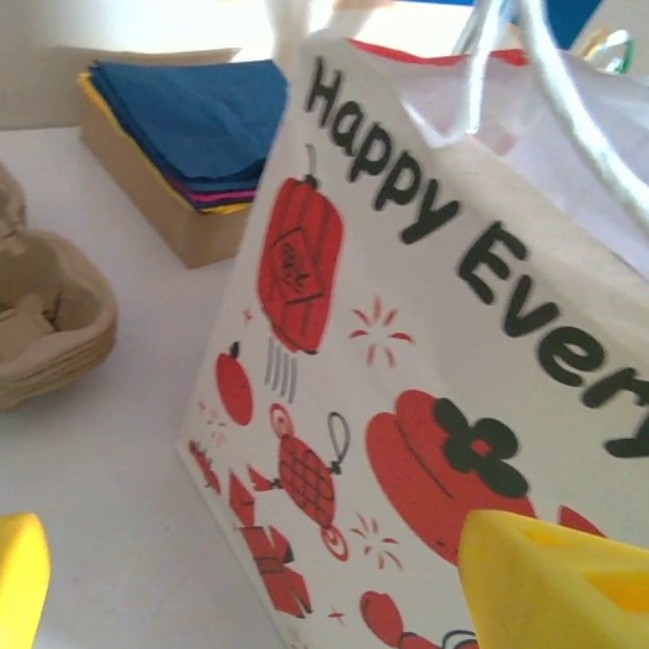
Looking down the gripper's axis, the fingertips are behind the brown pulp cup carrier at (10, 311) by 10.0 inches.
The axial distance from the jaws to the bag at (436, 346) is 2.5 inches.
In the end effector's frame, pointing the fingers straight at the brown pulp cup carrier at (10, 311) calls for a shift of 6.0 inches left and 2.6 inches down.
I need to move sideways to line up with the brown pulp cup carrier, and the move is 6.0 inches left.
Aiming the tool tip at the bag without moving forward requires 2.0 inches right and 0.2 inches up.
